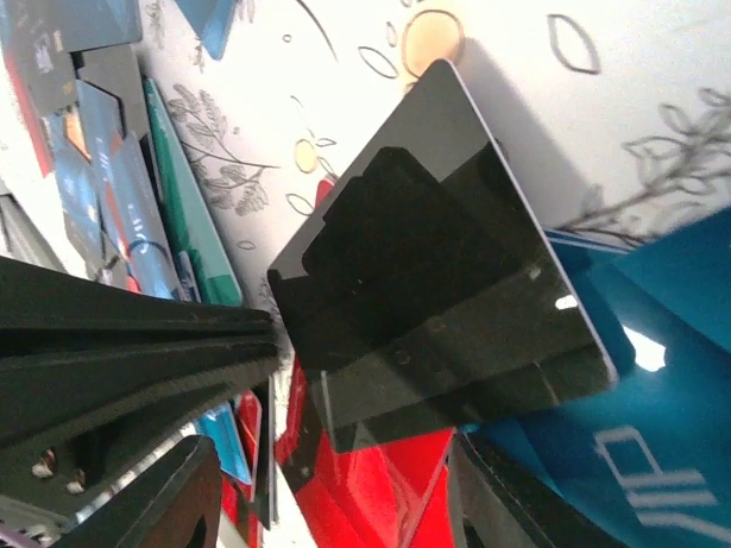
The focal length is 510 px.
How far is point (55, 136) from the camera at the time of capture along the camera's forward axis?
0.290 m

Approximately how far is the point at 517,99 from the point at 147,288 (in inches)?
7.22

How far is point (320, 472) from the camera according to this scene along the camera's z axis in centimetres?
14.6

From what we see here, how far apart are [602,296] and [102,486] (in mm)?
138

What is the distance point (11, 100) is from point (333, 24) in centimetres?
38.1

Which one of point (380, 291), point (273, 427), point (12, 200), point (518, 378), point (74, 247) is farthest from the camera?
point (12, 200)

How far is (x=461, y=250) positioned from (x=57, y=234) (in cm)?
37.6

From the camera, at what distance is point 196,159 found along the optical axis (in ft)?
0.528

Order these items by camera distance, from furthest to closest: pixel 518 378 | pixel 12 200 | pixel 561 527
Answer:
pixel 12 200
pixel 518 378
pixel 561 527

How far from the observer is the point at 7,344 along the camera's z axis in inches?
4.36

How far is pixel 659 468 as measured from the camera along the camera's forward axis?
0.230 feet

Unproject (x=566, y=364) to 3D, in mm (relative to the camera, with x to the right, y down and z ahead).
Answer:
(28, 13, 75)

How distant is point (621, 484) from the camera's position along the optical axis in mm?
74

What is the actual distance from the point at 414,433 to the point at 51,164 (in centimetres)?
32.0

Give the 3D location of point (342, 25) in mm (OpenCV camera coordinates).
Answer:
(-5, -48, 99)

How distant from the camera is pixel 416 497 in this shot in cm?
11.1

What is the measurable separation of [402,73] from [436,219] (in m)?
0.027

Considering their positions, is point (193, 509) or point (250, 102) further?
point (250, 102)

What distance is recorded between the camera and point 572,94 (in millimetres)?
71

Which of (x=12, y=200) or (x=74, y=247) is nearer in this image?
(x=74, y=247)

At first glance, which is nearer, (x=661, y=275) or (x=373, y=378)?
(x=661, y=275)

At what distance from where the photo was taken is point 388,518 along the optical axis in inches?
4.84

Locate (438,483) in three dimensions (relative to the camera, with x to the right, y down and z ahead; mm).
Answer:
(14, 42, 104)
